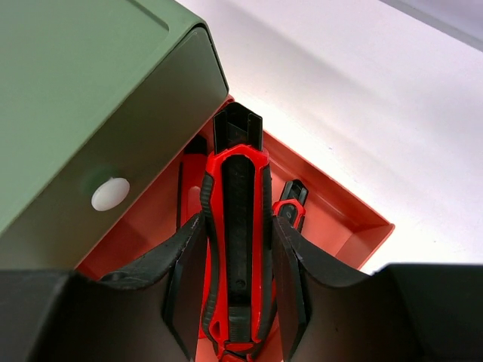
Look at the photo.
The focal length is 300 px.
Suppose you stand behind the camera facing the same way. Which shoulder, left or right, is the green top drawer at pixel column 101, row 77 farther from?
right
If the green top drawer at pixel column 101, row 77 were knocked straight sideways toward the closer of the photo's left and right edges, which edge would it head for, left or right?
left
